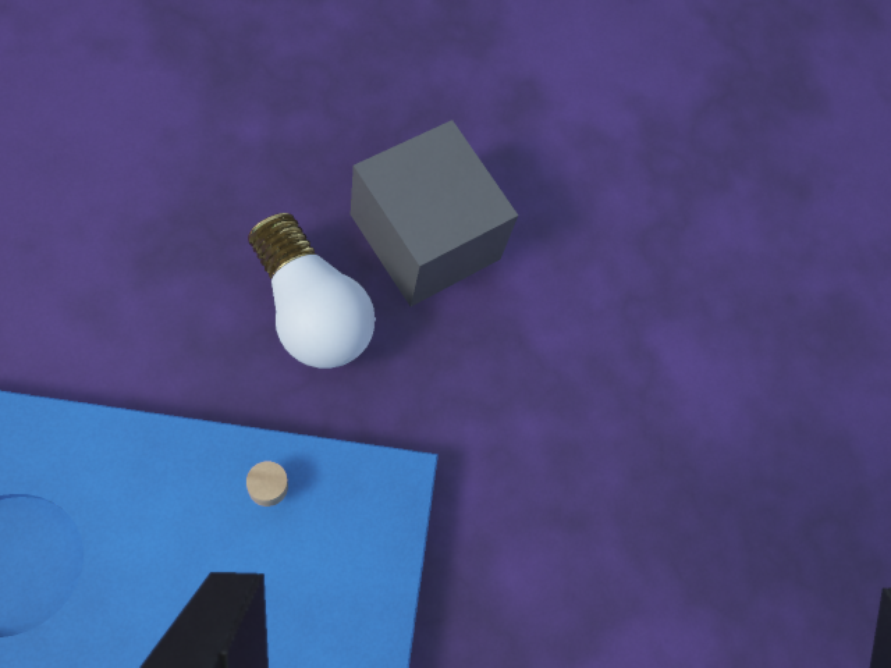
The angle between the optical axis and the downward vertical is 22 deg.
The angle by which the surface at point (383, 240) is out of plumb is 0 deg.
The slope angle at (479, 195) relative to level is 0 deg.
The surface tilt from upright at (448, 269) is 0 deg.
